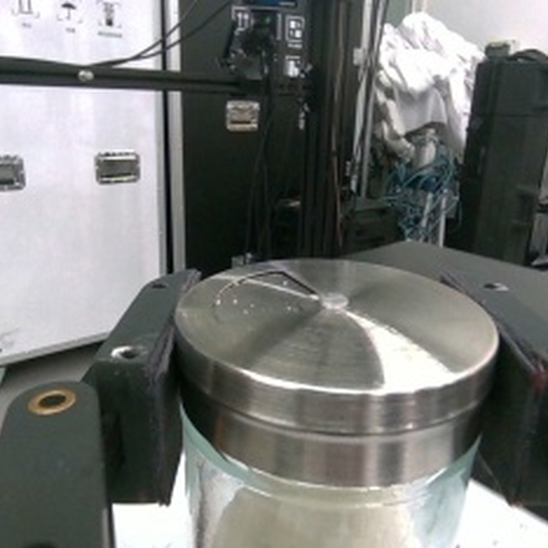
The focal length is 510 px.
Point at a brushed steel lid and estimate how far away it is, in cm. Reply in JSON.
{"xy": [338, 352], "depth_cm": 7.3}
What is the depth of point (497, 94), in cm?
207.6
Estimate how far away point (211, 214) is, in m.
2.00
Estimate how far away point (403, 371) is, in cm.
6.8
